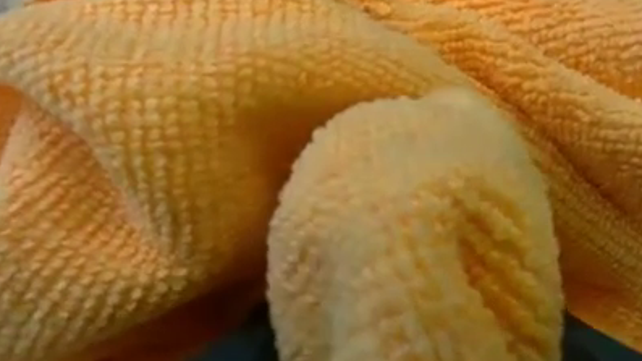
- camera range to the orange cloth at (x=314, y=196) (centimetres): 5.9
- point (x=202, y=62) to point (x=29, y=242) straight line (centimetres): 3.4
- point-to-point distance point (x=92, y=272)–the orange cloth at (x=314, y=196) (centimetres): 3.5
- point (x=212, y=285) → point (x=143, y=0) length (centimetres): 4.3
